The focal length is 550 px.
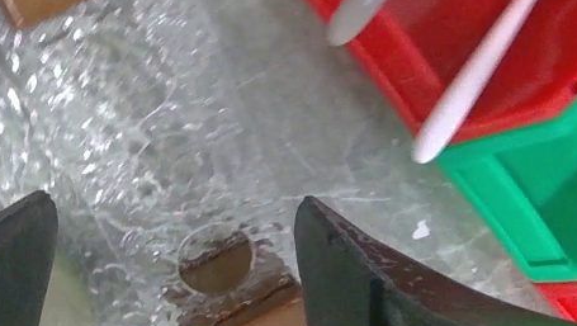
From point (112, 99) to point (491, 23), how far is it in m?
0.22

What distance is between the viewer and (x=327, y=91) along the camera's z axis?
31.2cm

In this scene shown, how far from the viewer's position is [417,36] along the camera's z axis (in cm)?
31.8

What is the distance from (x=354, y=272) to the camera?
0.321 ft

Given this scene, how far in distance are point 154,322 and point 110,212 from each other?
0.07 meters

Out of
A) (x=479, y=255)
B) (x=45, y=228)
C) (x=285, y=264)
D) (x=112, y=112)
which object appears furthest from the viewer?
(x=479, y=255)

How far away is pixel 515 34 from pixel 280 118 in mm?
133

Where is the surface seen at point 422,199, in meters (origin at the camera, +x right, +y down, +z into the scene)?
(0.080, 0.022, 0.355)

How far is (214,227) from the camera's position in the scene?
311 millimetres

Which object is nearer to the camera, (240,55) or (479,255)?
(240,55)

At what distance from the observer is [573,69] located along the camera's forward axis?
10.67 inches

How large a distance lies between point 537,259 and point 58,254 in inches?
10.90

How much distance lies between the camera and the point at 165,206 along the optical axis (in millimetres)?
297

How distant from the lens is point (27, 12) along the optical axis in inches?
6.86

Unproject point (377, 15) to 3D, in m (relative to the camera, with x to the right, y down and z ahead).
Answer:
(0.040, -0.068, 0.260)

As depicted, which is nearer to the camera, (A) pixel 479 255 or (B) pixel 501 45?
(B) pixel 501 45

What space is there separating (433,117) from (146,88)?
14.3 centimetres

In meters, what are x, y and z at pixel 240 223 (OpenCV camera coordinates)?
(-0.029, 0.035, 0.316)

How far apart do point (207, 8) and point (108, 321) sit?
18.4cm

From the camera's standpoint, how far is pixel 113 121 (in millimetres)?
274

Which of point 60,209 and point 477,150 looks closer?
point 60,209

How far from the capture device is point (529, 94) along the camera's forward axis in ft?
0.92

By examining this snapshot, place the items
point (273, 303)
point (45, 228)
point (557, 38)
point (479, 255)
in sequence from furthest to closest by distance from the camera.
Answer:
1. point (479, 255)
2. point (557, 38)
3. point (273, 303)
4. point (45, 228)
